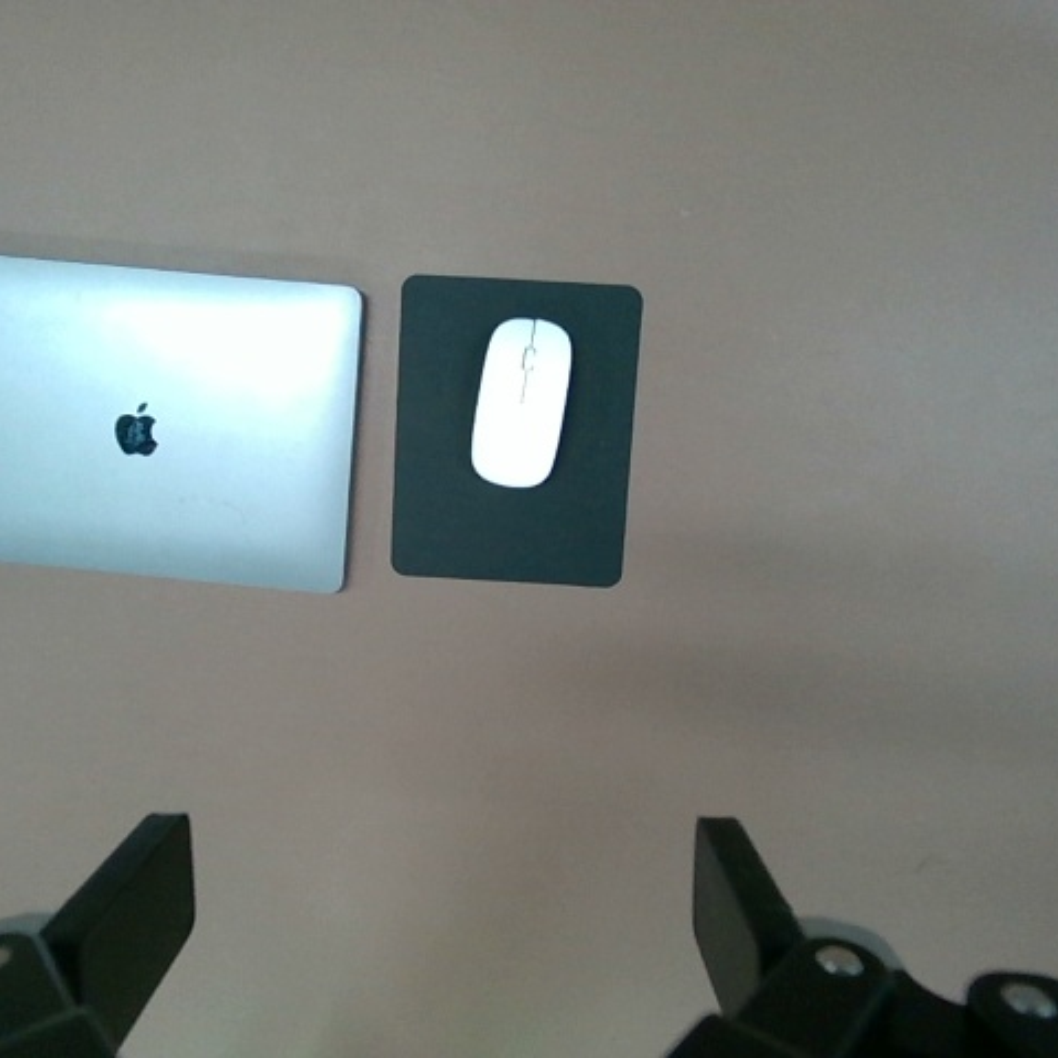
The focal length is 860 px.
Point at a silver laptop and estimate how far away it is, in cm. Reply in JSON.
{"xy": [128, 419], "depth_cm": 59.2}
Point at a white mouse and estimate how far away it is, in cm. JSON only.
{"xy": [521, 406], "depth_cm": 57.1}
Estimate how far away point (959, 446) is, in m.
0.591
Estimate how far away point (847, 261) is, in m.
0.573
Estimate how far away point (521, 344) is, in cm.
56.4
